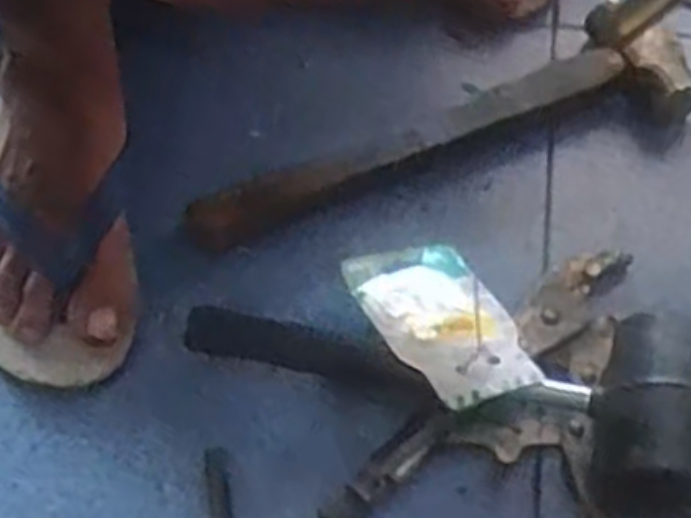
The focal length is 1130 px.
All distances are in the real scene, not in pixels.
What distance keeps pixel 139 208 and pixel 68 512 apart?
174mm

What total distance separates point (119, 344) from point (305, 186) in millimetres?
136

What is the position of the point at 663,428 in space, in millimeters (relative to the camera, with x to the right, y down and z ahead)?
(145, 77, 518)

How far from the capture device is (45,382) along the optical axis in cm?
58.2

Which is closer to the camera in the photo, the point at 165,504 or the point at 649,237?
the point at 165,504

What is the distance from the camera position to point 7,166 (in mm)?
609

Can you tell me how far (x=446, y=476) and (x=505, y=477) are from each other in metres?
0.030

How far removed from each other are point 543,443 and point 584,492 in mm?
31

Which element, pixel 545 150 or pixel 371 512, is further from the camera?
pixel 545 150

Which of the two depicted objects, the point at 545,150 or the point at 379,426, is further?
the point at 545,150

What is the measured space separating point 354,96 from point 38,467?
289 millimetres

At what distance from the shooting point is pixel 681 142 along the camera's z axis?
67.3 cm

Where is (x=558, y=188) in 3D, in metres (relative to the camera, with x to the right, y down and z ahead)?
(0.125, -0.042, 0.661)

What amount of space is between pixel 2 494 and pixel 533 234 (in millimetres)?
320

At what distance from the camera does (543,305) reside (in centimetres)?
60.3

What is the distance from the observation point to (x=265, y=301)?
627mm

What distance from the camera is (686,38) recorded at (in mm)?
708

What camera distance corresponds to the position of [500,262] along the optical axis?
2.084ft

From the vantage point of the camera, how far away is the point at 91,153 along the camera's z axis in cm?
60.1

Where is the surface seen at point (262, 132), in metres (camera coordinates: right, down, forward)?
(-0.050, -0.077, 0.679)

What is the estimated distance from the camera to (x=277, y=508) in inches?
22.01
